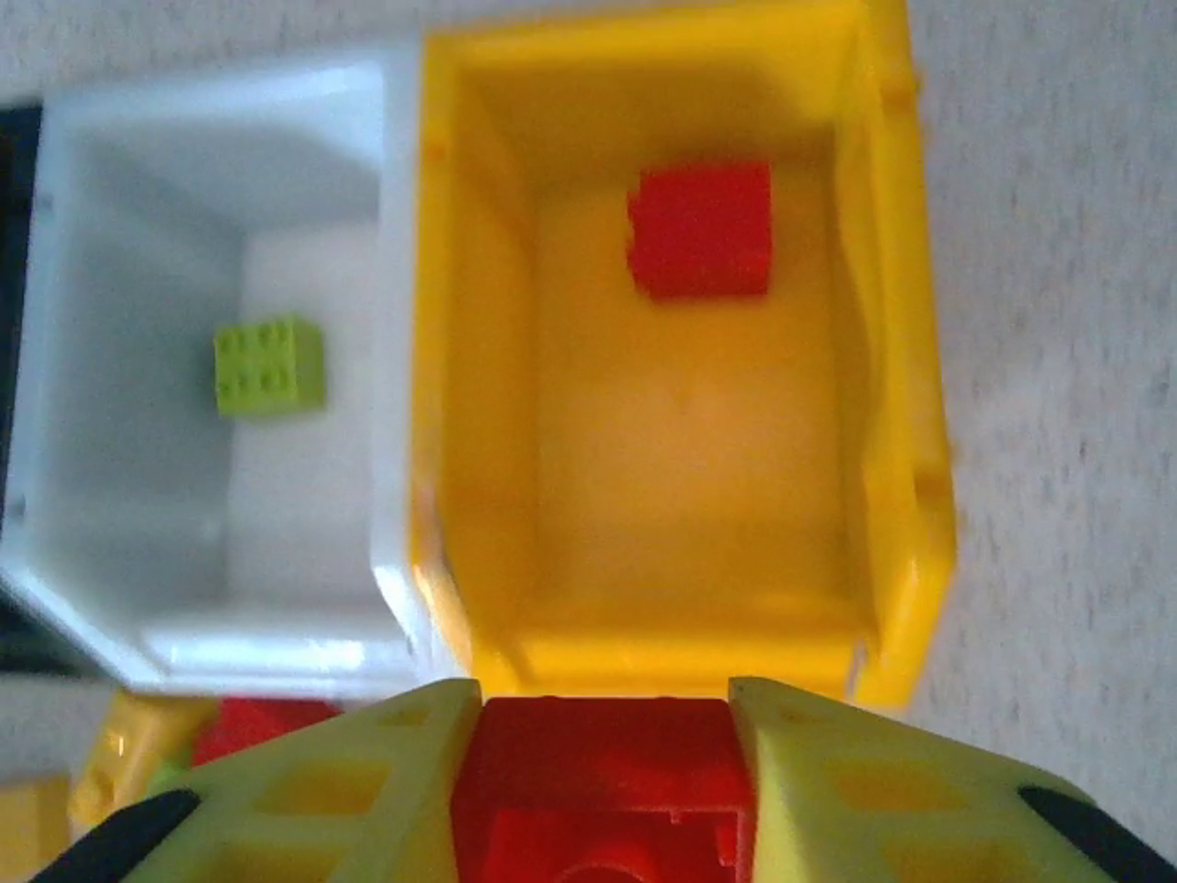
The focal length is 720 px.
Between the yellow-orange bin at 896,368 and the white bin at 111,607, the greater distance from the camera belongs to the white bin.
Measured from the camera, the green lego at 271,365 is 25.2 cm away.
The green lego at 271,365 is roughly 3.7 cm across.
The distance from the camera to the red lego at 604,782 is 7.4 cm.
